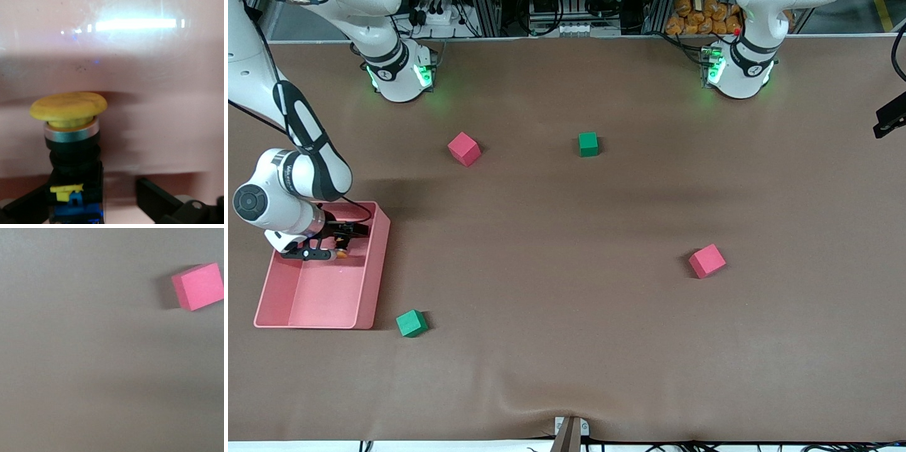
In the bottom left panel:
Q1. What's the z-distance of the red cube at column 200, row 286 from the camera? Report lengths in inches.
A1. The distance from the camera to the red cube at column 200, row 286 is 21.9 inches.

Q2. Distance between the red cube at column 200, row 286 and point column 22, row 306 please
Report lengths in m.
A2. The straight-line distance between the red cube at column 200, row 286 and point column 22, row 306 is 0.309 metres.

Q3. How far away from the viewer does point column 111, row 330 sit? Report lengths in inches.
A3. Point column 111, row 330 lies at roughly 24.4 inches from the camera.

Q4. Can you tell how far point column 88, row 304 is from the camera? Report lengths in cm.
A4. From where the picture was taken, point column 88, row 304 is about 60.8 centimetres away.

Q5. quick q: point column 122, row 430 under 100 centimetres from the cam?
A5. yes

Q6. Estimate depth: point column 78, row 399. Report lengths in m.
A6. Measured from the camera, point column 78, row 399 is 0.639 metres away.

